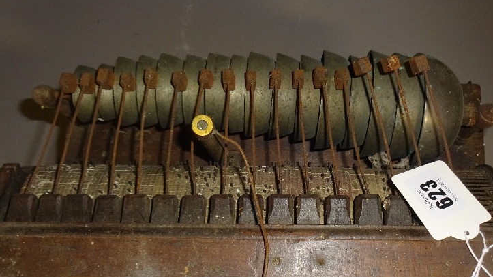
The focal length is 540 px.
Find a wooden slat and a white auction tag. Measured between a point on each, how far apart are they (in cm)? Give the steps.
Wooden slat: pixel (223, 261), depth: about 33.4 cm
White auction tag: pixel (442, 201), depth: about 34.9 cm
Gap across the image: about 14.5 cm
Depth gap = 34.9 - 33.4 = 1.5 cm
Straight-line distance = sqrt(gap across the image^2 + depth gap^2) = sqrt(14.5^2 + 1.5^2) = 14.6 cm
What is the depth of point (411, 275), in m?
0.330
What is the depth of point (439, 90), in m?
0.414
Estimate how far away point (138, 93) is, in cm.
44.0
